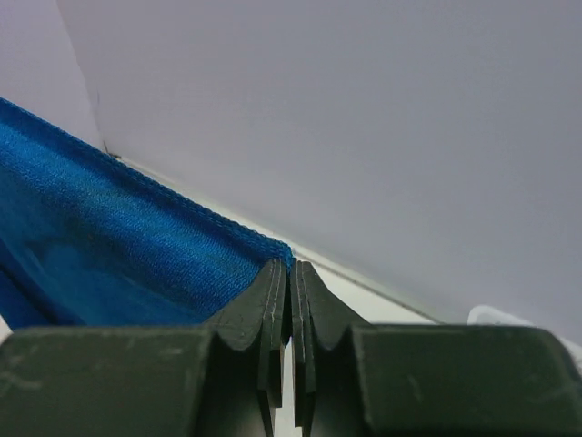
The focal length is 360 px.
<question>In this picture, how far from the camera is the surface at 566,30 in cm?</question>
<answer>37.1 cm.</answer>
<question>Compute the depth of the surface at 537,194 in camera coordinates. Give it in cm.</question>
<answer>49.1 cm.</answer>
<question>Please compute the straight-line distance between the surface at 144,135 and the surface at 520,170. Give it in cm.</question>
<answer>75.5 cm.</answer>
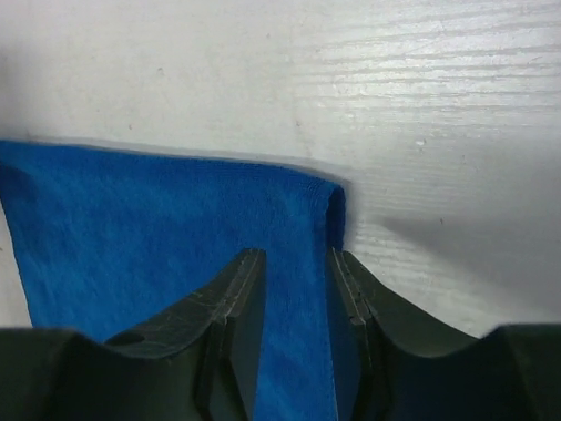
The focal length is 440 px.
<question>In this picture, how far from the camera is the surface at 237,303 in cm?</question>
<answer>9.5 cm.</answer>
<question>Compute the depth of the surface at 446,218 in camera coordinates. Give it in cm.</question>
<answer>15.2 cm.</answer>
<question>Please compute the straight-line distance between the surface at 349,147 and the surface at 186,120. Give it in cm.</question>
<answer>8.7 cm.</answer>
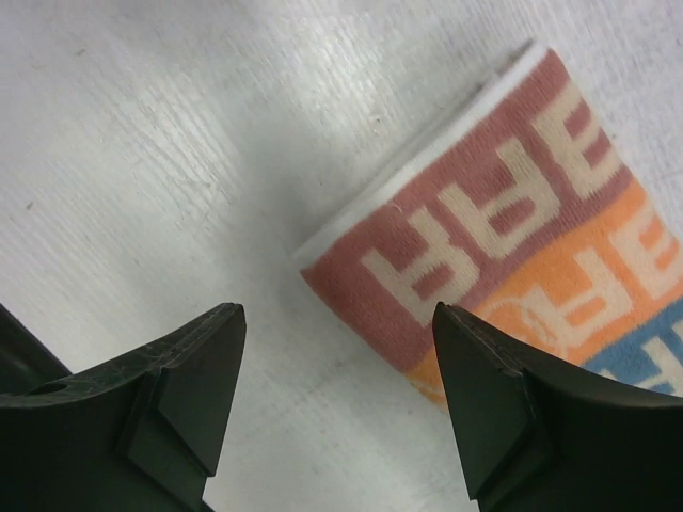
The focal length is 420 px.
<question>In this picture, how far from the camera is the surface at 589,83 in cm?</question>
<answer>17.6 cm.</answer>
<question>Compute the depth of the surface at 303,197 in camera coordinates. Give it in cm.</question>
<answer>18.2 cm.</answer>
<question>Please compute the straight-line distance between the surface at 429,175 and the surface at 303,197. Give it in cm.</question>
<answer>5.5 cm.</answer>
